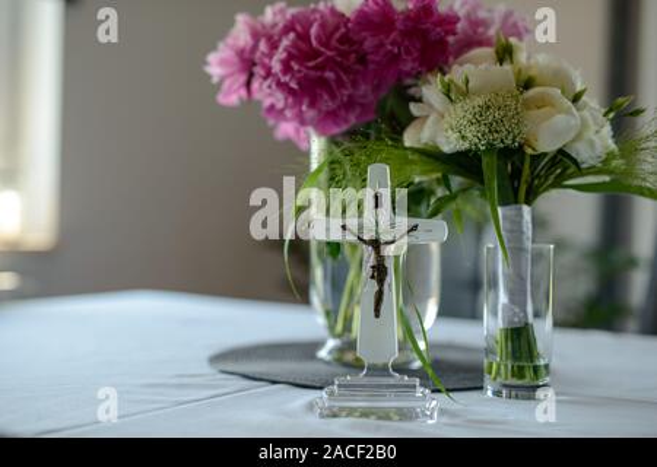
How far does the green leaf at (494, 194) lie from the point of view of this shot, in centimetres?
Maybe 133 cm.

Along the viewing direction, how far away is the clear glass stand, in centimetres?
I'd say 130 cm.

Estimate how far from the lens pixel (508, 86) is. Measure in centimetres.
136 cm or so.

